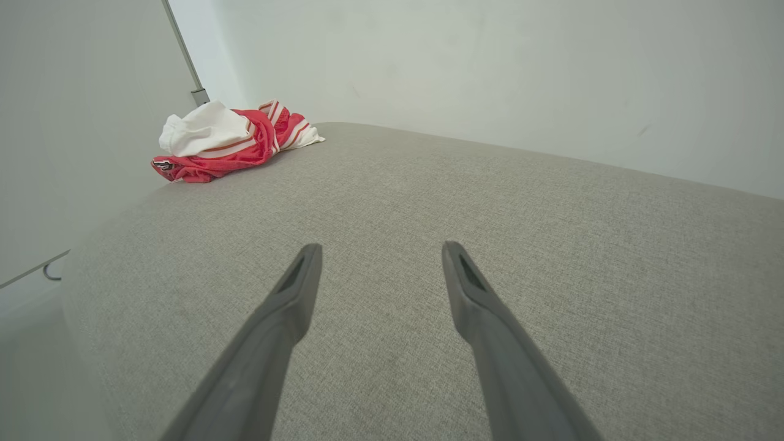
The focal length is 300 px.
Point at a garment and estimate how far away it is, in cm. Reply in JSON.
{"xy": [216, 143], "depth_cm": 39.3}
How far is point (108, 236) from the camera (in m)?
0.36
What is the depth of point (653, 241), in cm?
20.9
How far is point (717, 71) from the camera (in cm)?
34.6
